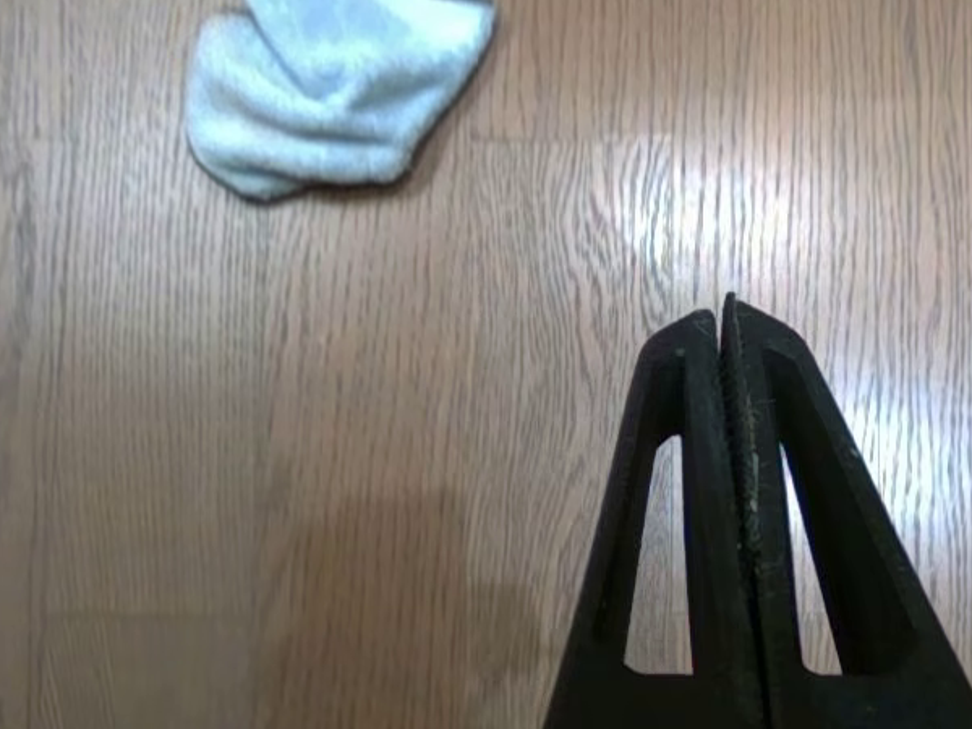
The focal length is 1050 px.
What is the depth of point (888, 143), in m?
0.659
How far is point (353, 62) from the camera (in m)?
0.618
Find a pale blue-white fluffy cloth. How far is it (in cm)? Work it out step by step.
Pixel: (328, 76)
Edges: (210, 20), (426, 130)
Size in pixels = sqrt((426 - 210)^2 + (130 - 20)^2) = 242 px
True size: about 14.9 cm
Distance from the camera = focal length * true size / size in pixels = 1050 * 14.9 / 242 = 64.6 cm
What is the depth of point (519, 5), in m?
0.671
